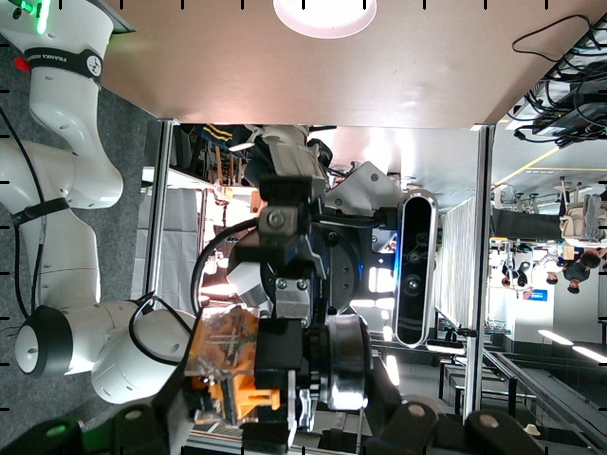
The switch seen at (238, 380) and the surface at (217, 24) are 825 millimetres apart.
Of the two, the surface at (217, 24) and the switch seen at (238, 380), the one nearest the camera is the switch seen at (238, 380).
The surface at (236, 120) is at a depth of 1347 millimetres.
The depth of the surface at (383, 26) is 748 millimetres.
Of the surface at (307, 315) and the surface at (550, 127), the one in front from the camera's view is the surface at (307, 315).
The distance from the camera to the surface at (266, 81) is 1017 millimetres.
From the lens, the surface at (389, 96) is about 1072 millimetres away.
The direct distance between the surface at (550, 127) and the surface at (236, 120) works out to 1037 millimetres.
